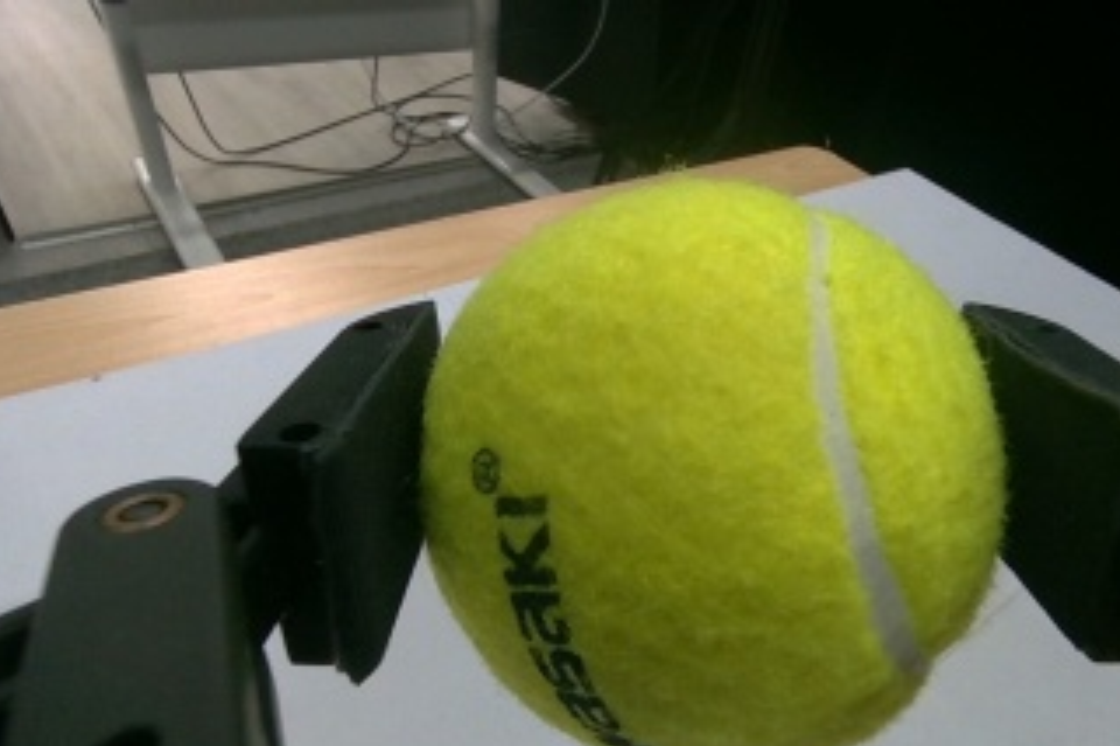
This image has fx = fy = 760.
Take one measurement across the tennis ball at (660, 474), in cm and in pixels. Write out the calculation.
Real span ≈ 5.6 cm
Edge pixels: (425, 474), (1002, 474)
Span in pixels = 1002 - 425 = 577 px
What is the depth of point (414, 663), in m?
0.26
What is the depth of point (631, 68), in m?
1.92
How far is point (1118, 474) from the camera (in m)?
0.07
